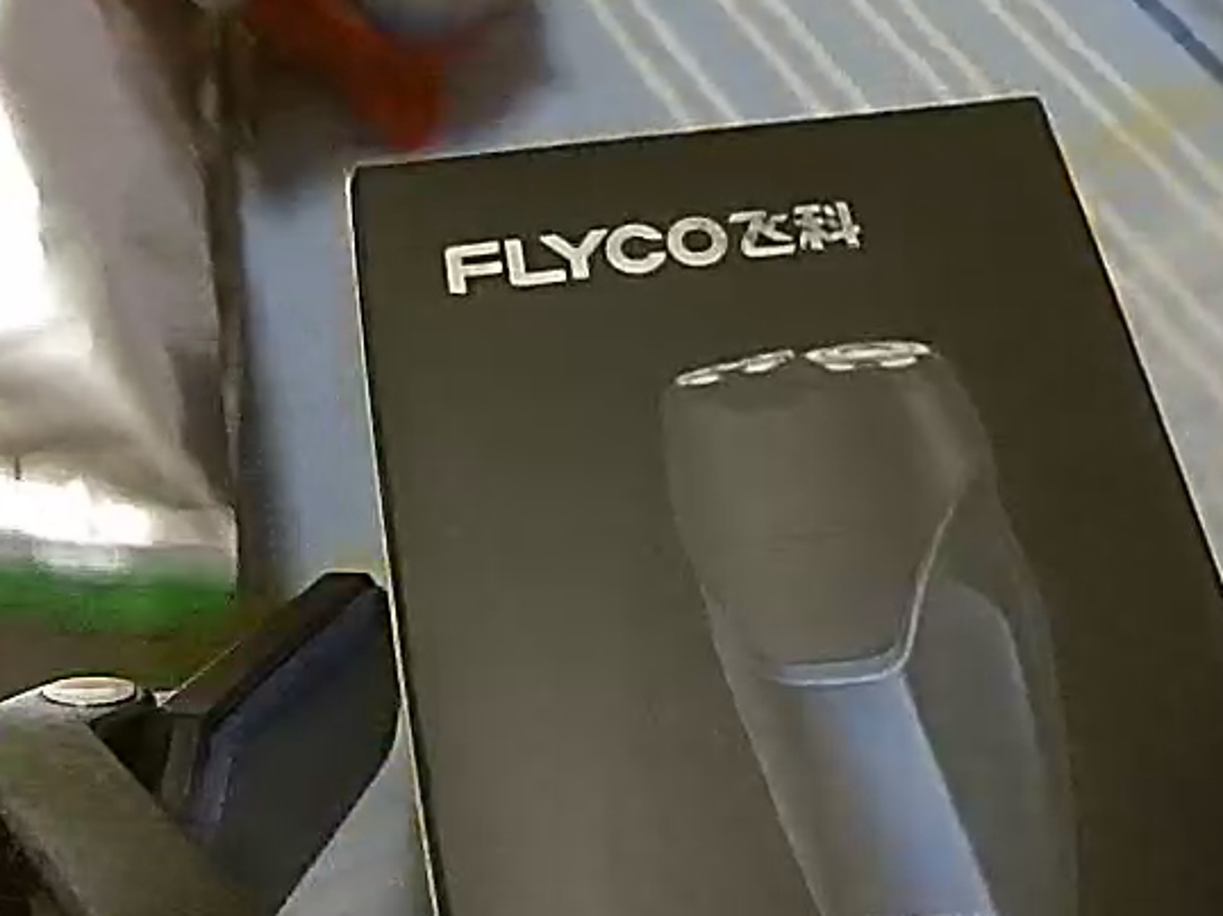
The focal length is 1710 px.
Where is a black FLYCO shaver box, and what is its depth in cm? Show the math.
Position in the image: (824, 669)
Edges: (406, 682), (1218, 584)
Span in pixels = √((1218 − 406)² + (682 − 584)²) = 818 px
Actual span ≈ 6.5 cm
Depth = focal length × actual span ÷ span in pixels = 1710 × 6.5 ÷ 818 = 13.6 cm
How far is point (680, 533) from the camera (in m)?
0.136
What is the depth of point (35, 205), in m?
0.166
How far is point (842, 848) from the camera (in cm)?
12.1
